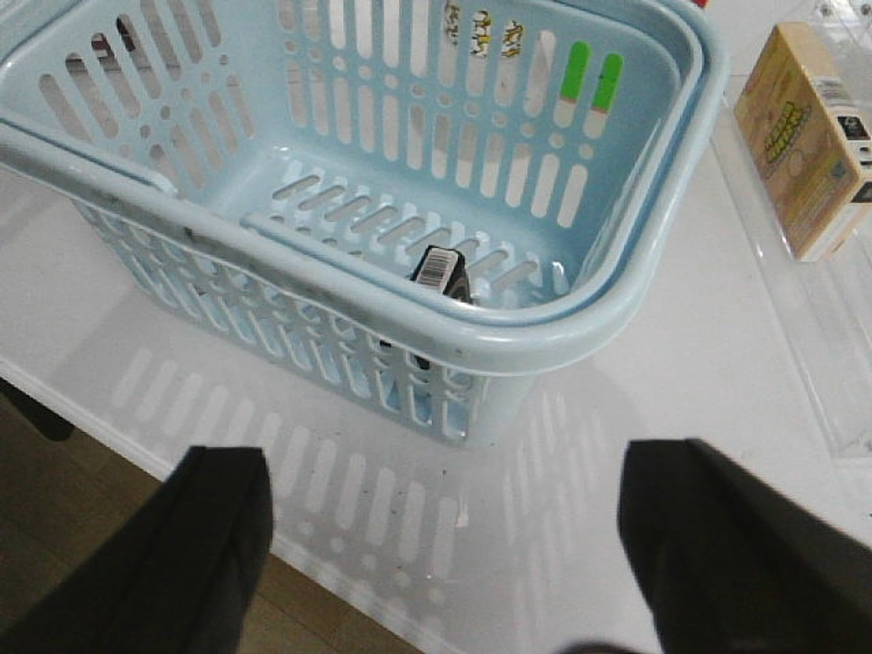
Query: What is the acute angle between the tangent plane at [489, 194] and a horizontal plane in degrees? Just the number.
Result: 83
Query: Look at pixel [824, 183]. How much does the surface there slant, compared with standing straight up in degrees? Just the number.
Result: 0
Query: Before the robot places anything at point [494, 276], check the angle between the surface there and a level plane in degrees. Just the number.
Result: 2
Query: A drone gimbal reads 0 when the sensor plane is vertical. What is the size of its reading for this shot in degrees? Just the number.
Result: 58
